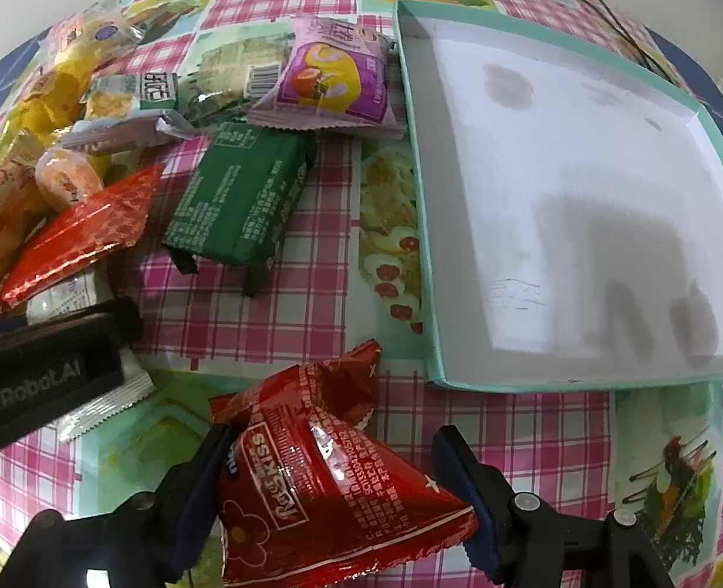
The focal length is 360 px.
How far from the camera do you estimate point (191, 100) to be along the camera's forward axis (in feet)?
0.509

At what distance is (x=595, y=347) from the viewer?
0.445 ft

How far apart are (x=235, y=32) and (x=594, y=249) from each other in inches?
10.60

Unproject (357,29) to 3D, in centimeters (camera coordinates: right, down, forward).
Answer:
(0.2, -14.3, 15.7)

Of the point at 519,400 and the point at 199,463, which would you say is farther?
the point at 519,400

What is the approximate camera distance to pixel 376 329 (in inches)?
5.45

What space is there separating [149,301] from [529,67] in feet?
0.875

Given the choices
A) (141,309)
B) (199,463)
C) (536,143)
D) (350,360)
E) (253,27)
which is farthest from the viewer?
(253,27)

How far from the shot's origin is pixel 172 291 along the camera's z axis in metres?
0.141

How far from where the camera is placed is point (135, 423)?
12.1 cm

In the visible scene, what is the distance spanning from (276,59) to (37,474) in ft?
0.822

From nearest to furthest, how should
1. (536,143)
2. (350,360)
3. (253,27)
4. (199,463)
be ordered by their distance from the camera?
1. (199,463)
2. (350,360)
3. (536,143)
4. (253,27)

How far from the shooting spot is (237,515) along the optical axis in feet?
0.240

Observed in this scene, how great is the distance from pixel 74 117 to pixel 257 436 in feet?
0.807

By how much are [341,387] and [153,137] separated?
0.156 meters

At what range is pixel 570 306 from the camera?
0.141 metres

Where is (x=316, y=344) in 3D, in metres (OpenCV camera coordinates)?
(-0.017, 0.019, 0.136)

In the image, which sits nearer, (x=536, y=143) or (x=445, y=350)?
(x=445, y=350)

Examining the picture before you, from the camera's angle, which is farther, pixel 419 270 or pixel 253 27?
pixel 253 27

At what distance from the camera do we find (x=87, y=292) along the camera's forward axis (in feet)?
0.401

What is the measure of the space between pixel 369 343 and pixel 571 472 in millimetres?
103

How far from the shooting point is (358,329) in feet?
0.453

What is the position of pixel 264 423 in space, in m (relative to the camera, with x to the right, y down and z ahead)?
(-0.024, 0.032, 0.085)
